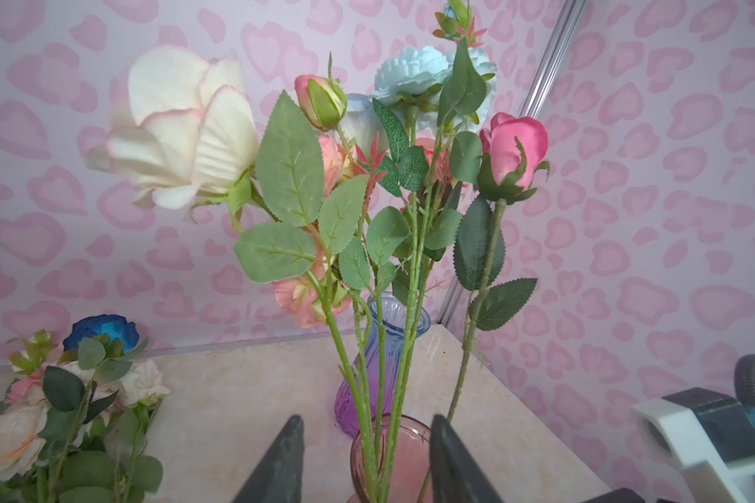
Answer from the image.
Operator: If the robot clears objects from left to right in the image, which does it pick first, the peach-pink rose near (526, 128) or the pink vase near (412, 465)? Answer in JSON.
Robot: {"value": "the pink vase"}
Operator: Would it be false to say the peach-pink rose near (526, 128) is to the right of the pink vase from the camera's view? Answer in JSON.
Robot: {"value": "no"}
